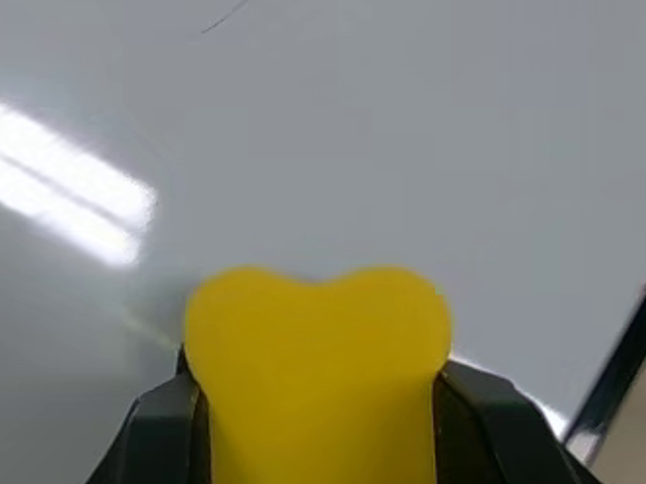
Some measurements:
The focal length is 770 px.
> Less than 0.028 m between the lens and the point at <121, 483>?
no
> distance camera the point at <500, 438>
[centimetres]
7.6 cm
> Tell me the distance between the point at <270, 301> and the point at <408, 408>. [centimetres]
2.2 cm
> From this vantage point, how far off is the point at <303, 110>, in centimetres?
12.5 cm
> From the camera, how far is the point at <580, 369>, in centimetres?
11.9 cm
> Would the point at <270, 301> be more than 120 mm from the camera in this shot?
no
